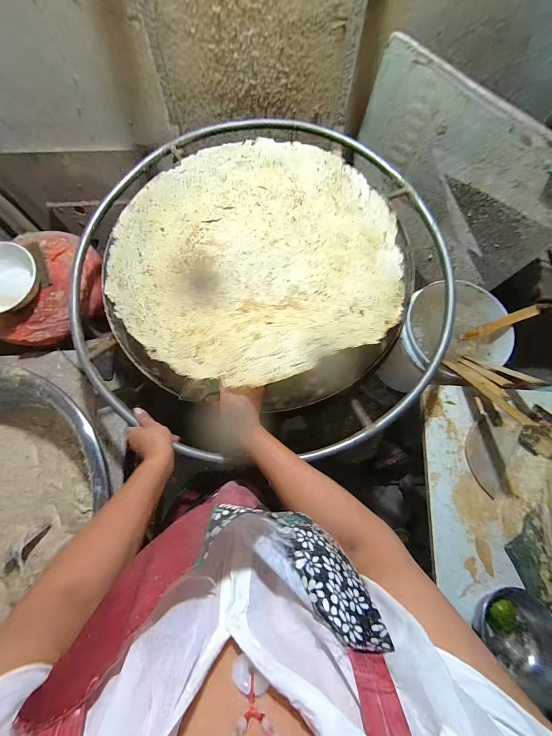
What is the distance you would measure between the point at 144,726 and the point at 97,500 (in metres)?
0.444

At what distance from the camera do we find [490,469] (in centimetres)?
65.3

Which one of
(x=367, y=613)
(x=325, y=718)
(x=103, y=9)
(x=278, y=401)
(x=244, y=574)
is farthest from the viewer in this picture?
(x=103, y=9)

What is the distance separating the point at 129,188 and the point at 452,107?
79.0cm

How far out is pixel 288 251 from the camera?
589mm

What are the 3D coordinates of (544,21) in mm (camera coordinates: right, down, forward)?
(631, -813, 651)

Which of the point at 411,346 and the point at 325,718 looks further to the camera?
the point at 411,346

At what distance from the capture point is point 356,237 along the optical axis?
23.59 inches

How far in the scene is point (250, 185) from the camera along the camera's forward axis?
2.089 feet

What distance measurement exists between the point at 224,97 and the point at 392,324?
780 mm

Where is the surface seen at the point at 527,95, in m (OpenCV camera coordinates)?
(0.681, -0.736, 0.749)

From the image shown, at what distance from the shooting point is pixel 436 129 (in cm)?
69.4

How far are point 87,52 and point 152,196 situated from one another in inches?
15.47

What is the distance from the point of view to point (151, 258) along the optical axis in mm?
590

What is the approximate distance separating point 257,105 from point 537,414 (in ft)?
3.607

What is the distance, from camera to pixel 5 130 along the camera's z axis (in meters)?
0.805

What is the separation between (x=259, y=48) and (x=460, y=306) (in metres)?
0.852

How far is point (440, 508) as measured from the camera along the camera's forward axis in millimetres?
625

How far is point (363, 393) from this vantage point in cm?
109.0

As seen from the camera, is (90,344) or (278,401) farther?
(90,344)

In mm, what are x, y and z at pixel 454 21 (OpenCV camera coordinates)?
(412, -802, 641)

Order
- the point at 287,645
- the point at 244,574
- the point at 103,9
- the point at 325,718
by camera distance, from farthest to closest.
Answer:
the point at 103,9 → the point at 244,574 → the point at 287,645 → the point at 325,718

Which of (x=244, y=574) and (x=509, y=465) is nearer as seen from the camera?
(x=244, y=574)
